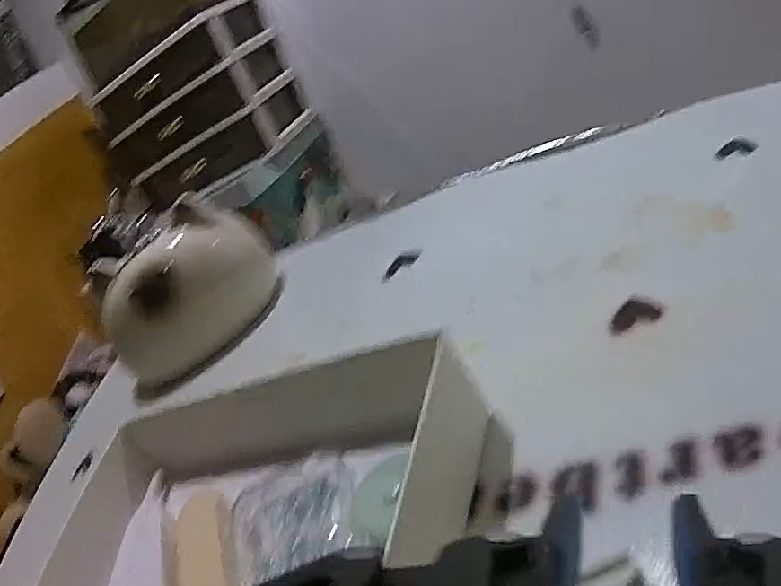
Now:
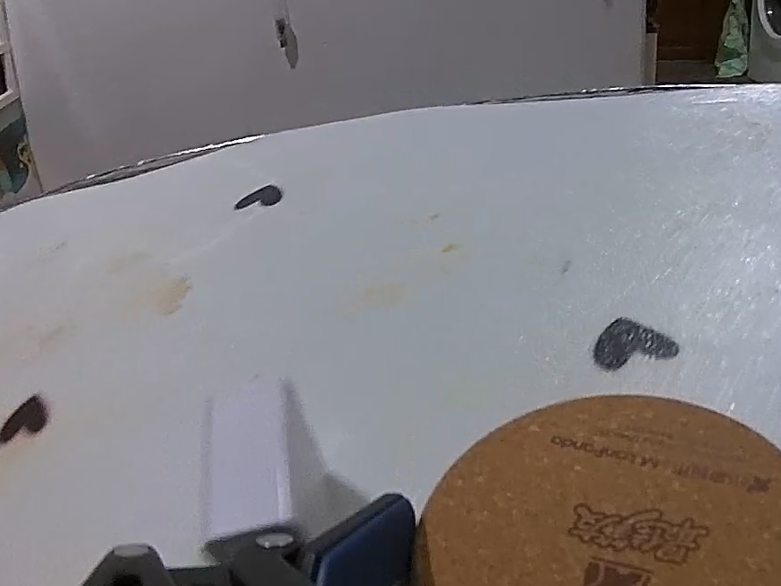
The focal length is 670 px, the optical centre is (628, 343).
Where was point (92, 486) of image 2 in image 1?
[747, 336]
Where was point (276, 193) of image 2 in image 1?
[747, 144]
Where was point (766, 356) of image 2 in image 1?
out of view
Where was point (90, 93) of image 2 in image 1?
[395, 100]
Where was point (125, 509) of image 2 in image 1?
out of view
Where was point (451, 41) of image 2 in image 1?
[738, 8]
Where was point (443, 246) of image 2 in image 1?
out of view
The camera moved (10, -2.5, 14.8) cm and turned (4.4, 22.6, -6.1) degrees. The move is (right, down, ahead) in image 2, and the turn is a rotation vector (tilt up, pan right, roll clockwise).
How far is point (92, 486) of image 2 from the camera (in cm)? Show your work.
Same point in image 1: (747, 336)
Lens distortion: too large to triangulate
Depth by eye: about 15.6 cm
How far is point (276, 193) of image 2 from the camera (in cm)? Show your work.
Same point in image 1: (747, 144)
Lens distortion: too large to triangulate
Depth by eye: about 31.2 cm
